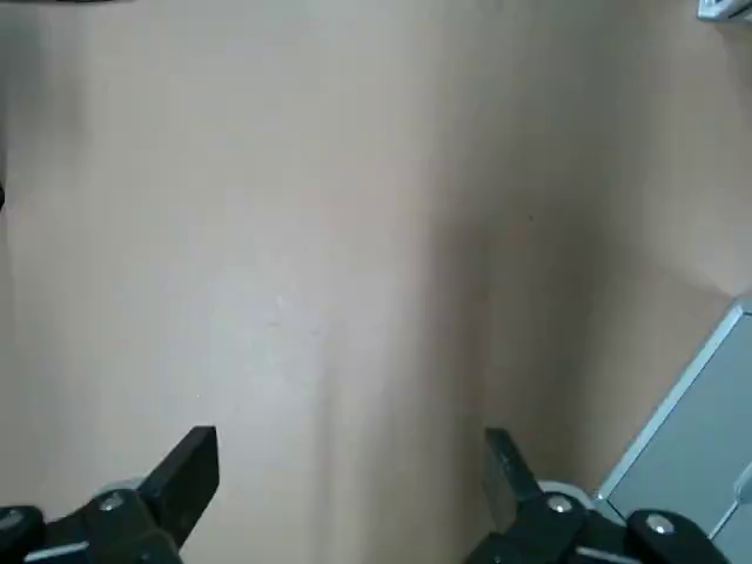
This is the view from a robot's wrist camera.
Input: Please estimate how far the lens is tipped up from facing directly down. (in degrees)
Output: 5
